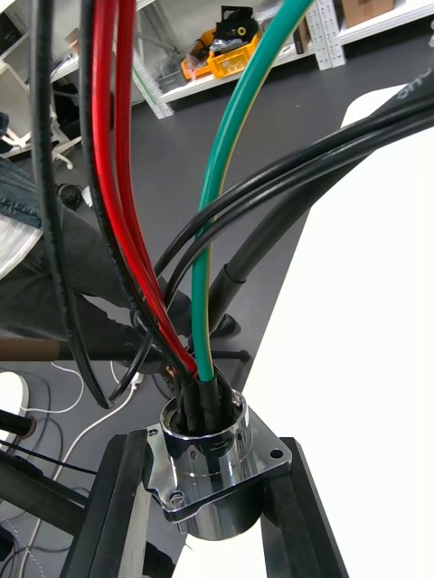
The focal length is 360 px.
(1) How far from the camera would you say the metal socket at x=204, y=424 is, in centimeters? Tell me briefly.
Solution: The metal socket at x=204, y=424 is at a depth of 10.1cm.
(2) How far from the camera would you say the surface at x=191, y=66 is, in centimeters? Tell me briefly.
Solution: The surface at x=191, y=66 is at a depth of 286.0cm.
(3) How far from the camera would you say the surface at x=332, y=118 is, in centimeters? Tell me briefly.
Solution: The surface at x=332, y=118 is at a depth of 198.4cm.
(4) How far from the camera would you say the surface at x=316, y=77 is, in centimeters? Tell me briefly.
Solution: The surface at x=316, y=77 is at a depth of 231.1cm.
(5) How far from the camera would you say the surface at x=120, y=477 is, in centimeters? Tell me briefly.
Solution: The surface at x=120, y=477 is at a depth of 8.9cm.
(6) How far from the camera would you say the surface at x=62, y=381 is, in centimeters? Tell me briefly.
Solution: The surface at x=62, y=381 is at a depth of 181.6cm.
